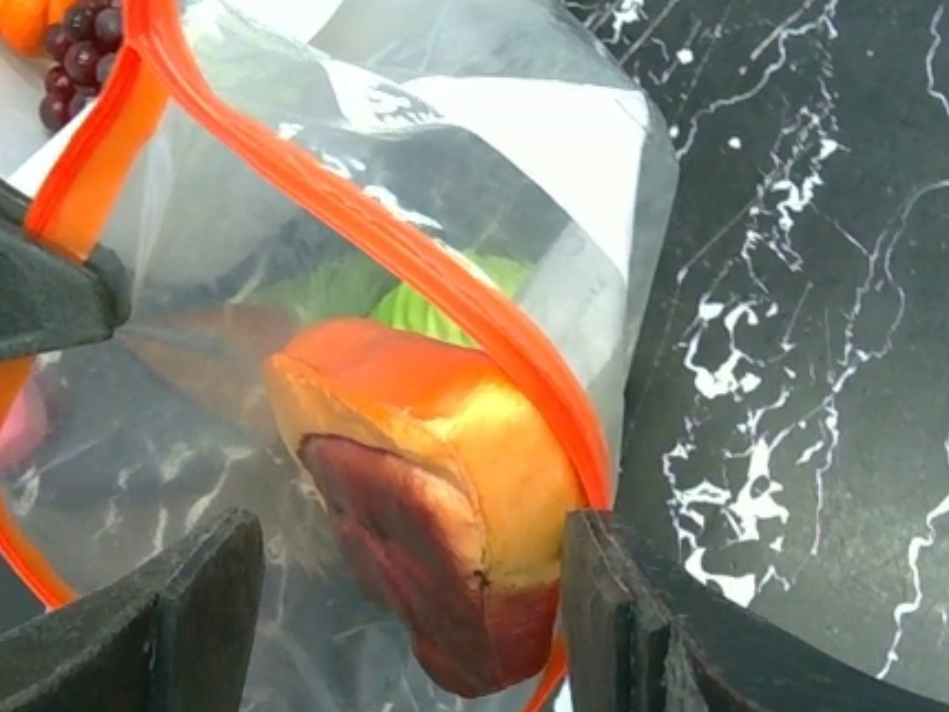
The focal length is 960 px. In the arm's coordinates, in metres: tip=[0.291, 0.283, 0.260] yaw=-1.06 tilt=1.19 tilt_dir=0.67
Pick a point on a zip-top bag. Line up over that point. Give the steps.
Zip-top bag: at (379, 220)
Going straight down, the gripper lands at: (415, 529)
Error right in the image ≈ 0.002 m
Error up in the image ≈ 0.043 m
Image right, in the arm's axes = (cos(yaw), sin(yaw)) = (cos(-1.06), sin(-1.06)) = (0.489, -0.872)
Image up, in the arm's axes = (-sin(yaw), cos(yaw)) = (0.872, 0.489)
Move = error right * image right + error up * image up = 0.002 * (0.489, -0.872) + 0.043 * (0.872, 0.489) = (0.038, 0.019) m
New position = tip + move = (0.291, 0.283) + (0.038, 0.019) = (0.329, 0.302) m
Length of the move = sqrt(0.038^2 + 0.019^2) = 0.042 m
Lined up to begin with (within 0.02 m)? 0.042 >= 0.02, so no
